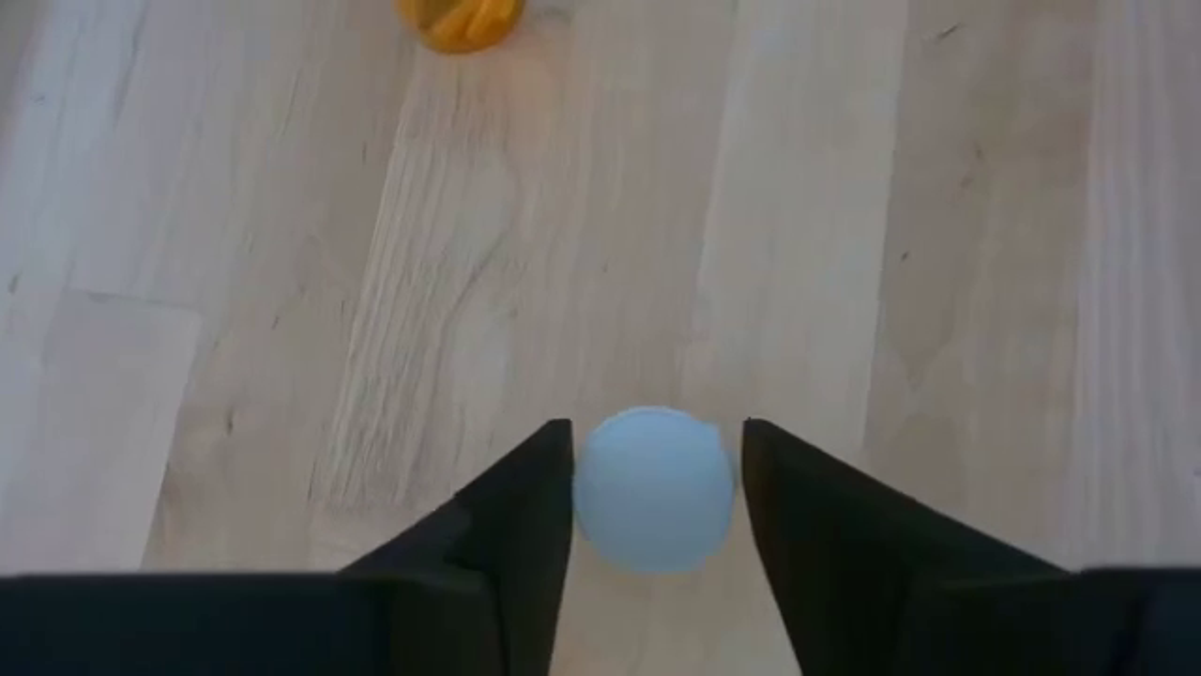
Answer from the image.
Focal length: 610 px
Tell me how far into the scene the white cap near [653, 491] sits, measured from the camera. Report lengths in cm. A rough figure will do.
About 9 cm
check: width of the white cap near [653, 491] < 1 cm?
No
